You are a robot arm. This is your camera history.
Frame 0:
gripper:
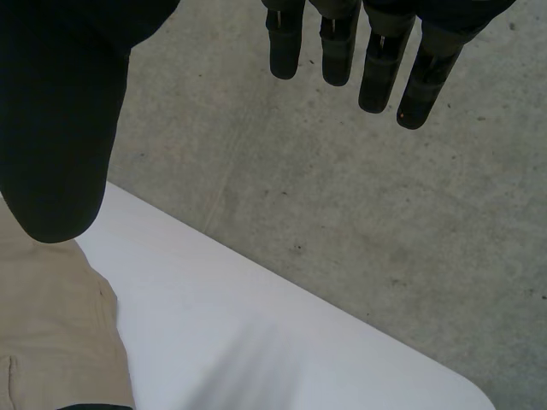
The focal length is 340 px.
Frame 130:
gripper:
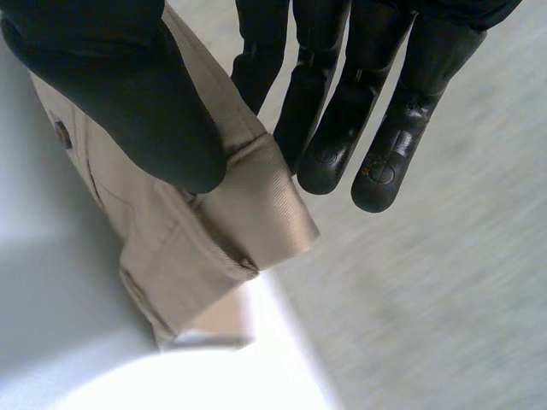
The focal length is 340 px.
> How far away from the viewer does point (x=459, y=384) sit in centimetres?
approximately 54.6 cm
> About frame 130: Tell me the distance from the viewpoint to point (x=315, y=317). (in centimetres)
approximately 60.6 cm
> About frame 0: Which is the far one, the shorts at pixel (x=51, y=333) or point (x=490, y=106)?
point (x=490, y=106)
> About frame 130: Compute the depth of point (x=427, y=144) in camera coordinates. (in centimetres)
approximately 55.7 cm
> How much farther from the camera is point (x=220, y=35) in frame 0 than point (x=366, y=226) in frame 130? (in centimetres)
10.8 cm
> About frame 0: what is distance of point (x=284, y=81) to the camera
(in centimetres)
approximately 67.2 cm
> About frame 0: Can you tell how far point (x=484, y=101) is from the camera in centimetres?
approximately 58.3 cm
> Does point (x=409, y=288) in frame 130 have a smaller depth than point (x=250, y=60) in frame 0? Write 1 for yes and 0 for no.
1
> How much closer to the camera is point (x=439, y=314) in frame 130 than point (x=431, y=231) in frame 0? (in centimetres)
8.8 cm
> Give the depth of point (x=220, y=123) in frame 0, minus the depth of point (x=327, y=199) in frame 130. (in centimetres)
12.0 cm
